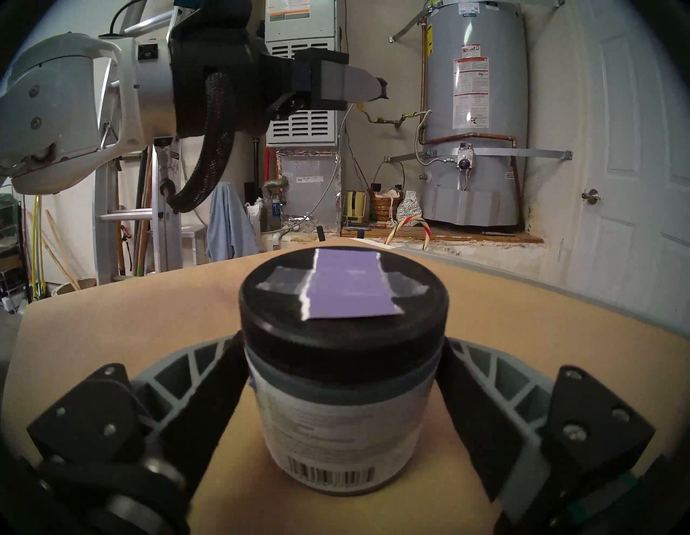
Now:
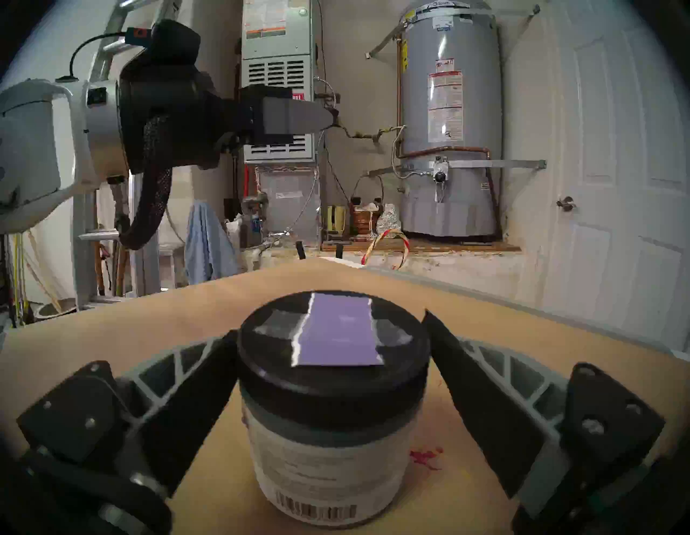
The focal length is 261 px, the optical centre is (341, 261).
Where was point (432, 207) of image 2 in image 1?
[455, 195]
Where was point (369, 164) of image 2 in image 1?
[390, 149]
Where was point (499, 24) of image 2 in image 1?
[524, 12]
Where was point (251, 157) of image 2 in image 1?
[273, 140]
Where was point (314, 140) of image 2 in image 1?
[336, 124]
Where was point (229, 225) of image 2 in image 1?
[250, 208]
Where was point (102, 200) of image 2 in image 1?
[123, 182]
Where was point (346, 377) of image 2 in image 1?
moved
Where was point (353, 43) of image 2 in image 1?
[376, 27]
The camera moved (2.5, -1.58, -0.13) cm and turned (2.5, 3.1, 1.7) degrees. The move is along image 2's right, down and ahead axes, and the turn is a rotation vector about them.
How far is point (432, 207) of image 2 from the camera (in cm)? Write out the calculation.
Same point in image 1: (455, 195)
Lens distortion: small
Without the rotation = (455, 195) rotated by (-2.5, -3.1, -1.7) degrees = (436, 205)
Parallax in x = 436 - 432 = 4 px, too small to triangulate
Depth by eye ≈ 144.2 cm
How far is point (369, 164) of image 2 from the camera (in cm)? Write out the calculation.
Same point in image 1: (390, 149)
Lens distortion: small
Without the rotation = (390, 149) rotated by (-2.5, -3.1, -1.7) degrees = (372, 162)
Parallax in x = 372 - 369 = 3 px, too small to triangulate
Depth by eye ≈ 192.9 cm
